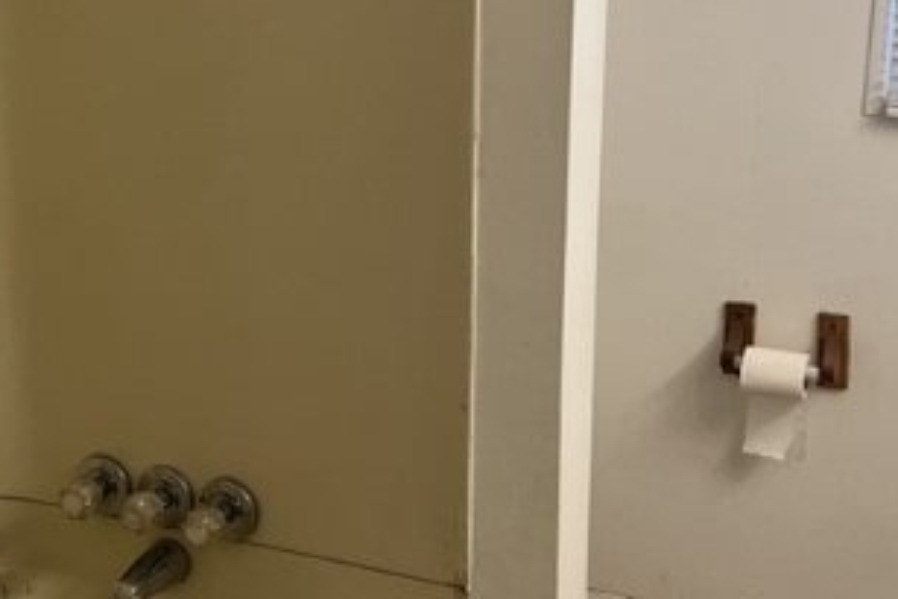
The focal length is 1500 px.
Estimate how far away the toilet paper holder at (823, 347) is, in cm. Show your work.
Edges: (718, 339), (850, 355)
True span ~ 20.4 cm
Span in the image = sqrt((850 - 718)**2 + (355 - 339)**2) = 133 px
Distance = focal length * true span / span in the image = 1500 * 20.4 / 133 = 230.1 cm
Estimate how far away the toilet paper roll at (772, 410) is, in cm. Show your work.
Edges: (782, 348), (760, 460)
True span ~ 17.6 cm
Span in the image = sqrt((782 - 760)**2 + (460 - 348)**2) = 114 px
Distance = focal length * true span / span in the image = 1500 * 17.6 / 114 = 231.6 cm
